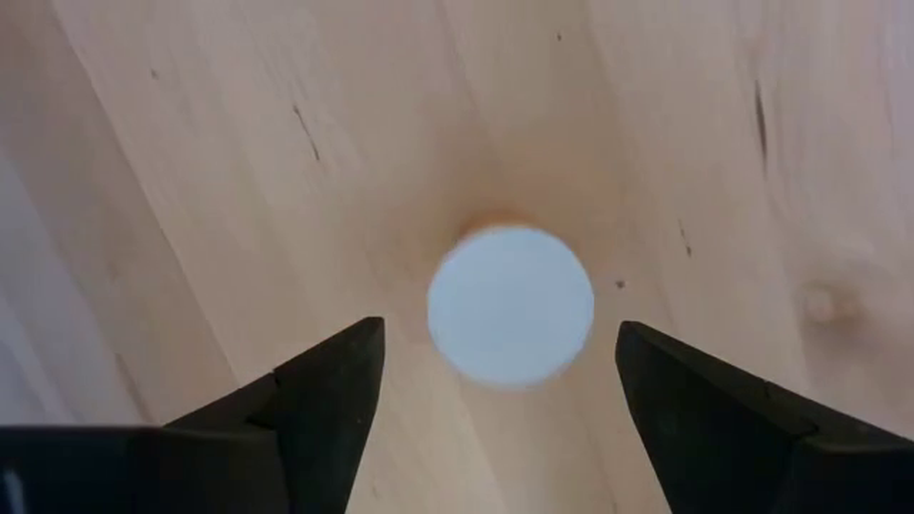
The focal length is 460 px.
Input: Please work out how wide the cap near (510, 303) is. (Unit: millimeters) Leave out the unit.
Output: 43
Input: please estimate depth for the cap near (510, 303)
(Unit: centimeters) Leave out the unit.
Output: 11.9
